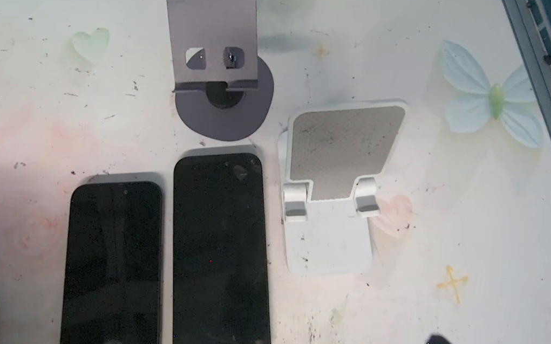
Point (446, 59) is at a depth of 0.34 meters.
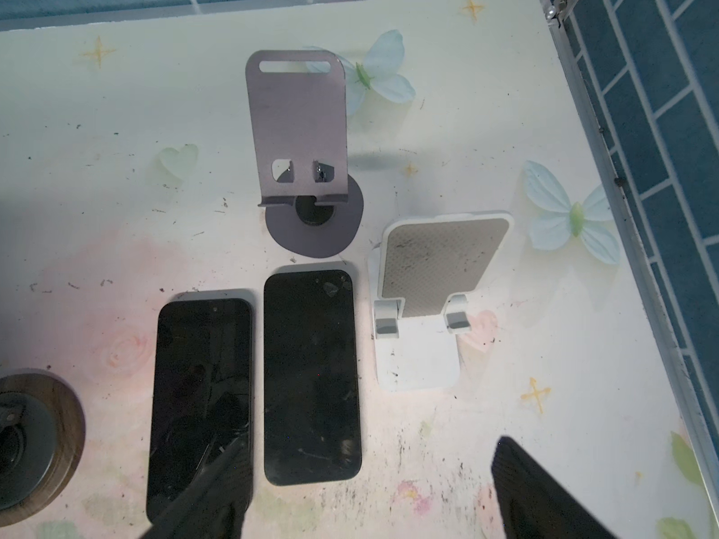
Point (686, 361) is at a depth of 0.30 meters.
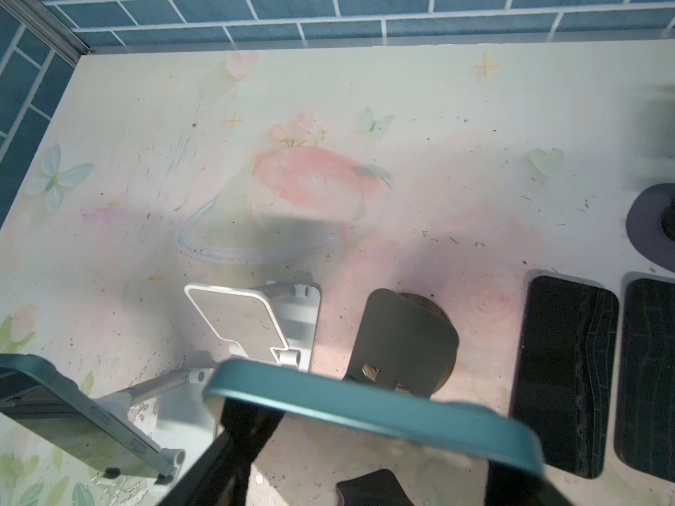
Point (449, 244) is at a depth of 0.30 meters.
